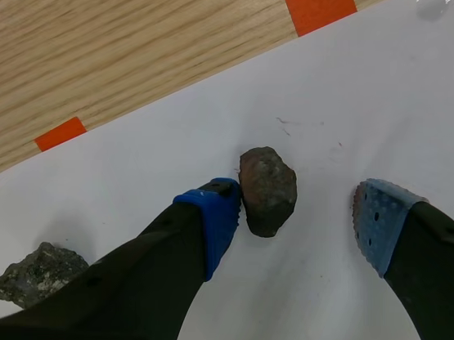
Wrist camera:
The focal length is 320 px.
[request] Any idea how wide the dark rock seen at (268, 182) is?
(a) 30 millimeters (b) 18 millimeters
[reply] (b) 18 millimeters
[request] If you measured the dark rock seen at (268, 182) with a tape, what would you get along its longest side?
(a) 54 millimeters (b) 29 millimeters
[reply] (b) 29 millimeters
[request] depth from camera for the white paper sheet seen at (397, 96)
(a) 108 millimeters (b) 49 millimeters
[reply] (a) 108 millimeters
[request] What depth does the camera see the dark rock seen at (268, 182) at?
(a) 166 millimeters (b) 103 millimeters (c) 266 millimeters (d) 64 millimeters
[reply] (b) 103 millimeters
